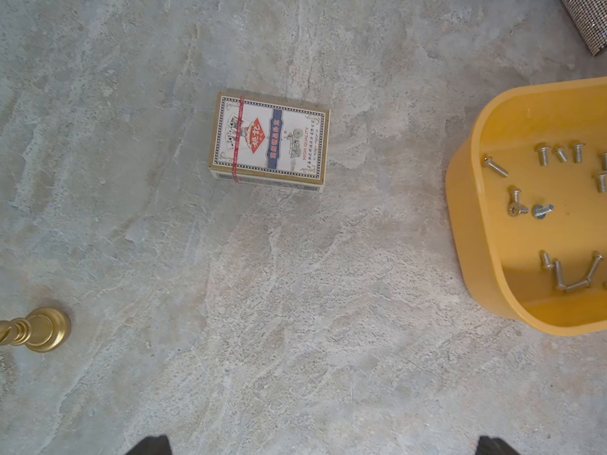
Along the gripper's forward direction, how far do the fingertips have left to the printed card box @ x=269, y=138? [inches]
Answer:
The approach depth from the fingertips to the printed card box @ x=269, y=138 is about 8.1 in.
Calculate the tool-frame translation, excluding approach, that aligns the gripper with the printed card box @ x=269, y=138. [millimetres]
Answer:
The alignment correction needed for the printed card box @ x=269, y=138 in the gripper's own frame is 43 mm to the left and 45 mm up.
